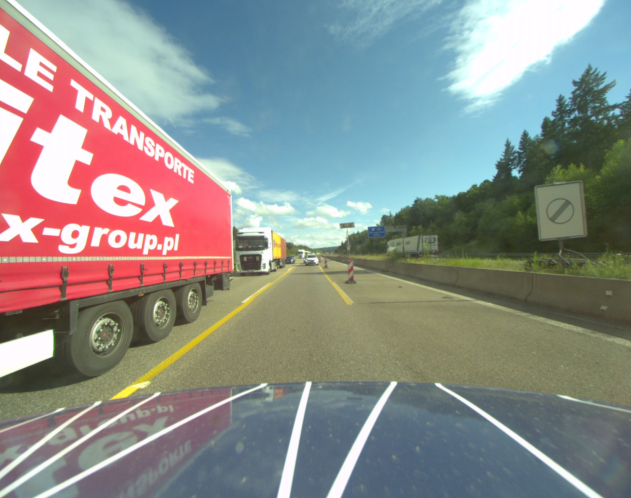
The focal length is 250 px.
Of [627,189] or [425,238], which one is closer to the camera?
[627,189]

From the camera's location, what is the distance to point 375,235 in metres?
70.7

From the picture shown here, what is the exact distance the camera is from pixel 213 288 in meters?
7.94

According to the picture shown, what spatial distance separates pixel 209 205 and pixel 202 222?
77 cm

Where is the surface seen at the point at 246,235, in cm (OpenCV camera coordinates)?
(-542, -106, 1962)

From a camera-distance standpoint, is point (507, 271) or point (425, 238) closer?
point (507, 271)

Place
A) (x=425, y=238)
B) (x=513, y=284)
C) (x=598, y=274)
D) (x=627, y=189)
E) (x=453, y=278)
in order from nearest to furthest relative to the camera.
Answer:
(x=598, y=274) → (x=513, y=284) → (x=453, y=278) → (x=627, y=189) → (x=425, y=238)

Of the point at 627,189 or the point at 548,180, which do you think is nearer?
the point at 627,189

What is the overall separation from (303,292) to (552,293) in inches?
313

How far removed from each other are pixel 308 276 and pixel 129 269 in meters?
15.1

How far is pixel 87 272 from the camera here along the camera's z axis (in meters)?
3.02

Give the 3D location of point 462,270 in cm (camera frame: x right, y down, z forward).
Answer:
(599, 90, 1044)

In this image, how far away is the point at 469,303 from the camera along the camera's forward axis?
782cm

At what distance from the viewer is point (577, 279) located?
6.77m

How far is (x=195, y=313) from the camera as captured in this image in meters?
6.15

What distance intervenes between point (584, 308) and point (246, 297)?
9.81 meters

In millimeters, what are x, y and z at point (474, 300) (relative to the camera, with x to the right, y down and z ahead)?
(5103, 1655, 8195)

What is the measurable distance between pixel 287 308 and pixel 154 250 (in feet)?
14.2

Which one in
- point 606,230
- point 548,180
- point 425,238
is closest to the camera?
point 606,230

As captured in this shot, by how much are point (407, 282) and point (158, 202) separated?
11.7m

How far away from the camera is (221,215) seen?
26.4 ft

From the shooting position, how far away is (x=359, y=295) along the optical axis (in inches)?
385

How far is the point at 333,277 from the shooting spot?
16923 millimetres
